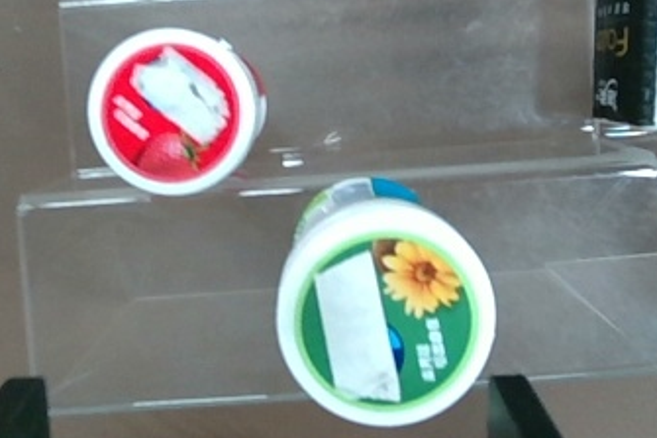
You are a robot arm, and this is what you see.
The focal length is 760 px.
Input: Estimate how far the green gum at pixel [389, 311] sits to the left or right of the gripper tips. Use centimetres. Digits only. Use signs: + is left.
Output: -2.7
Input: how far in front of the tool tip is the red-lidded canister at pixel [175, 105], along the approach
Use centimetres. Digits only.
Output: 9.6
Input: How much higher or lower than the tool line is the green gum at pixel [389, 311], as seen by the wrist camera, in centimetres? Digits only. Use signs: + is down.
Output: -0.4
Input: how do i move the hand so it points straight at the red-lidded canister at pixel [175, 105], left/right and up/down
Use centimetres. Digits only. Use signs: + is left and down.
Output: +3.7, -4.8
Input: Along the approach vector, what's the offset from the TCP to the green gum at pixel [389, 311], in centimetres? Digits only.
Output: 3.0
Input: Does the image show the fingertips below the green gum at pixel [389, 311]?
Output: yes
